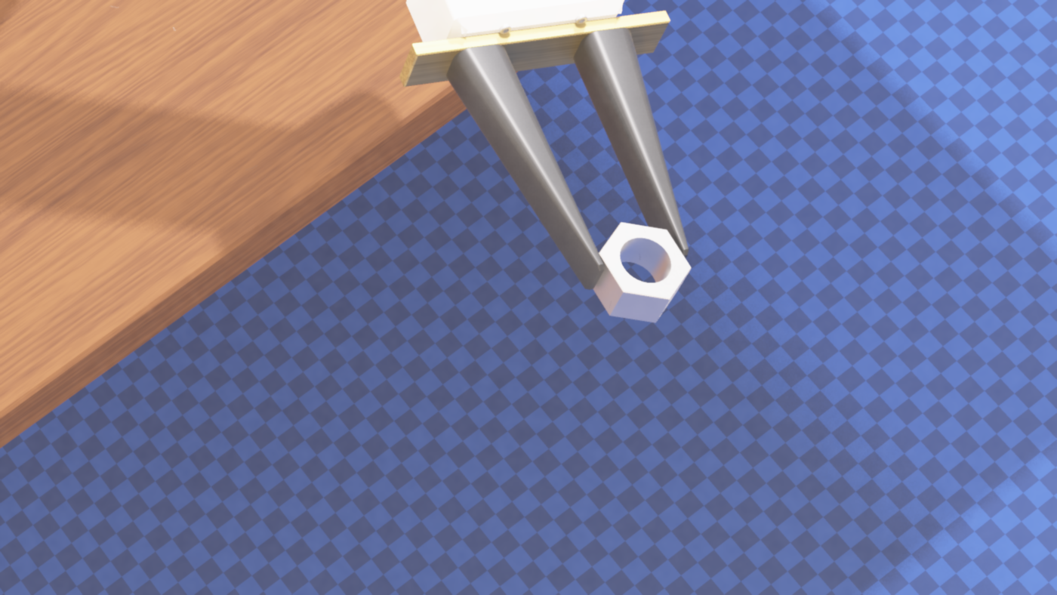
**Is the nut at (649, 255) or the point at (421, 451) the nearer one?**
nut at (649, 255)

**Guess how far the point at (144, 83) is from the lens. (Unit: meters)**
1.25

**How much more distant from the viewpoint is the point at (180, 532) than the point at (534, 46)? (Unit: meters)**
0.84

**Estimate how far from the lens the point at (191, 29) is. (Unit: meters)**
1.26

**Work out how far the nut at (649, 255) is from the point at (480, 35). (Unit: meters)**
0.11

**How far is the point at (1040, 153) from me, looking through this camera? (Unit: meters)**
1.88

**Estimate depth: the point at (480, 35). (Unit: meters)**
0.99

